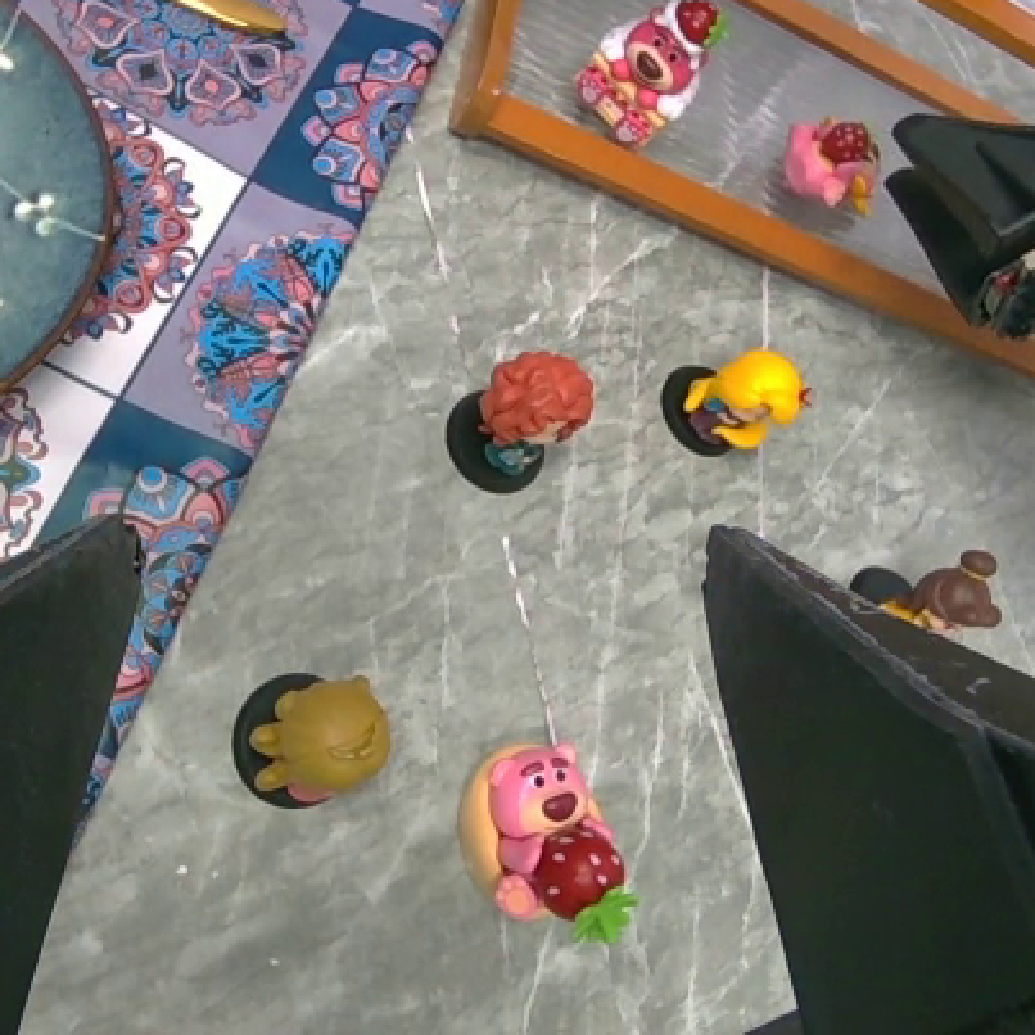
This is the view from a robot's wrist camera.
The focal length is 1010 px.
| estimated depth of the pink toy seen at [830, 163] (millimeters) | 510 |
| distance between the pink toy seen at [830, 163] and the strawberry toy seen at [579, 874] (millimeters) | 365 |
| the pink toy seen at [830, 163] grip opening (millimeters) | 50 |
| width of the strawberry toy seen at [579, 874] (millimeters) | 36 |
